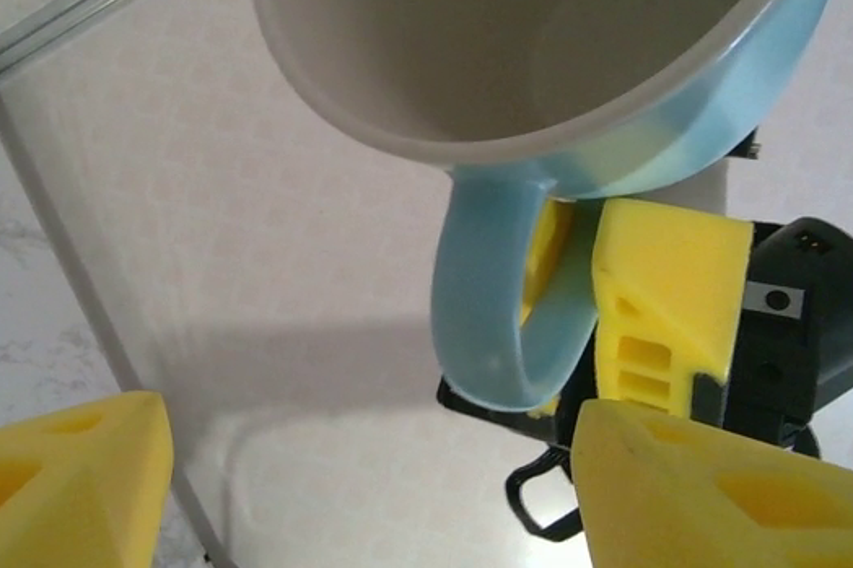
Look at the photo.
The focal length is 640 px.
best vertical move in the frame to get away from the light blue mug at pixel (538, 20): down
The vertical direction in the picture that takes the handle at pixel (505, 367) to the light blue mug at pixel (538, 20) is up.
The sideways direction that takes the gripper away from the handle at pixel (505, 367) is left.
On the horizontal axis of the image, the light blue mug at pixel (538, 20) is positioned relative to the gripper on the right.
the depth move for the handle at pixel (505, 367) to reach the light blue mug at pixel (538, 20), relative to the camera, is farther
